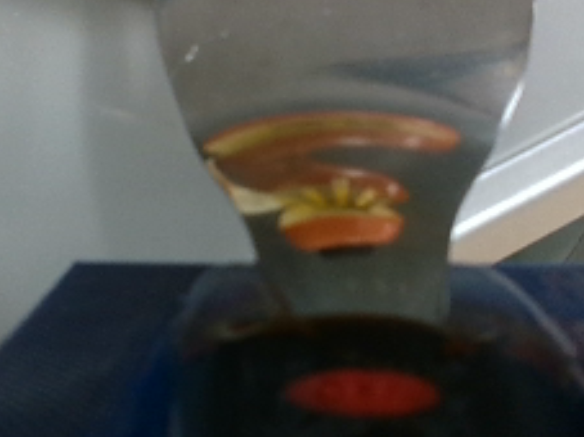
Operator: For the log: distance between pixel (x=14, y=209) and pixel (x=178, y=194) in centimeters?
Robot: ~3.1 centimetres
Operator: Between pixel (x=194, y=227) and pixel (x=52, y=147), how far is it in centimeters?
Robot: ~3.2 centimetres
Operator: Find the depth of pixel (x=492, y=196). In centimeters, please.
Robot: ~16.2 centimetres
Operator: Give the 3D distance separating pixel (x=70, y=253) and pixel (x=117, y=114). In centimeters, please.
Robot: ~3.0 centimetres
